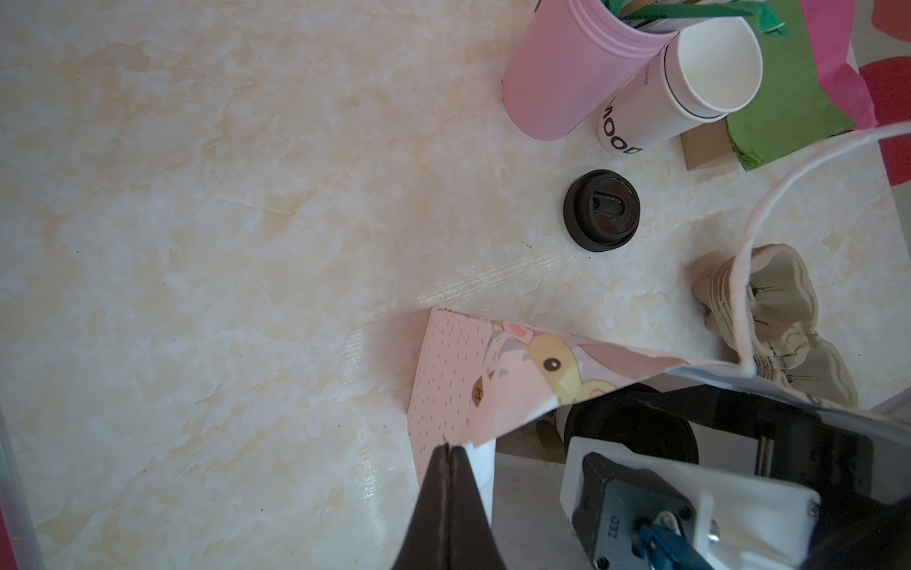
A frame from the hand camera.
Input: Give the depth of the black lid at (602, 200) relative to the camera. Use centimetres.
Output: 36.4 centimeters
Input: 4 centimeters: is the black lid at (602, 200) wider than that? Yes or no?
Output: yes
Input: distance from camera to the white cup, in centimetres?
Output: 27.5 centimeters
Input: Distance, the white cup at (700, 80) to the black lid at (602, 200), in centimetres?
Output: 12.5 centimeters
